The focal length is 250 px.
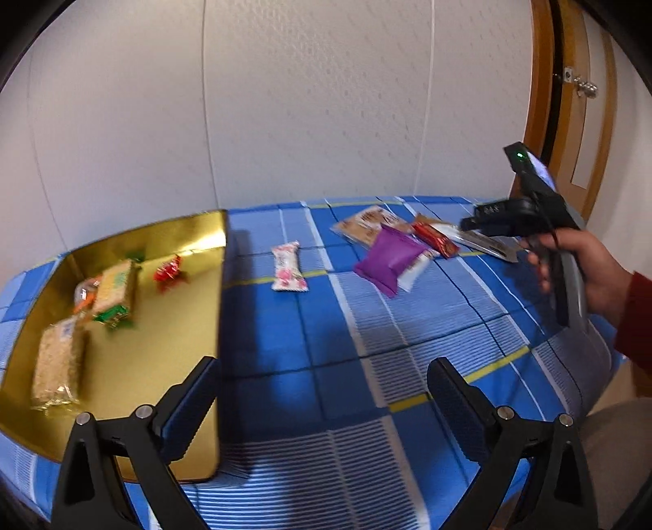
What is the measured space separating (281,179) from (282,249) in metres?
0.19

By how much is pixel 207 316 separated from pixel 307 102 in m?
0.35

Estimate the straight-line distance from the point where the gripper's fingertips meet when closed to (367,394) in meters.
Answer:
0.06

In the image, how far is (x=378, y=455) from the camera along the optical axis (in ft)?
0.43

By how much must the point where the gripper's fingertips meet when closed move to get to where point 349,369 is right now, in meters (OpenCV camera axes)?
(0.019, 0.030, 0.050)

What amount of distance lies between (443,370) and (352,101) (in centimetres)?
42.1

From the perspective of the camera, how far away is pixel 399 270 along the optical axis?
0.23 meters

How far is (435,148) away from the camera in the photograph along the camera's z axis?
0.42 meters

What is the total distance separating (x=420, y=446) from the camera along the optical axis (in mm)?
133

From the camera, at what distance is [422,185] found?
47.7 cm

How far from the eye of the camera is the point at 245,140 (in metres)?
0.34

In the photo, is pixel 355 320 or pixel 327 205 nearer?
pixel 355 320

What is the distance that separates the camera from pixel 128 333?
193 mm

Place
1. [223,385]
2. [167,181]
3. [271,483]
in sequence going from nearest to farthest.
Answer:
[271,483]
[223,385]
[167,181]

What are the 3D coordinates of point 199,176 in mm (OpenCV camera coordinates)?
(-209, -182, 355)

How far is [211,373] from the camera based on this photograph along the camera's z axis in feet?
0.30

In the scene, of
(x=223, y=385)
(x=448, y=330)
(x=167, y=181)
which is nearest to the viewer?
(x=223, y=385)

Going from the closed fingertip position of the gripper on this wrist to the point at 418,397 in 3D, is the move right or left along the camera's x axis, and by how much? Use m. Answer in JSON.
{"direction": "right", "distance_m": 0.070}

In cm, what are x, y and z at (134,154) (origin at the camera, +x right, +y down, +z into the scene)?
(-31.7, -21.7, 28.5)

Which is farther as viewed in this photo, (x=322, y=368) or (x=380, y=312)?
(x=380, y=312)

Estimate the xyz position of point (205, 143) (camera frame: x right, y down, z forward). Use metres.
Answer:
(-0.191, -0.226, 0.322)

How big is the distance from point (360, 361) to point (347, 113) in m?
0.38

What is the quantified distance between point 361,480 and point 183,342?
18.0 centimetres

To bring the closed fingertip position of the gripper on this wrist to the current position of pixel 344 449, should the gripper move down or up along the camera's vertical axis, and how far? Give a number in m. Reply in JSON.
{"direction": "down", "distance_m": 0.071}

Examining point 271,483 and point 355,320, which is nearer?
point 271,483

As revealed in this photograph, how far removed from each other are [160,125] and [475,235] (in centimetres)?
52.1

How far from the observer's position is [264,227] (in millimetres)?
334
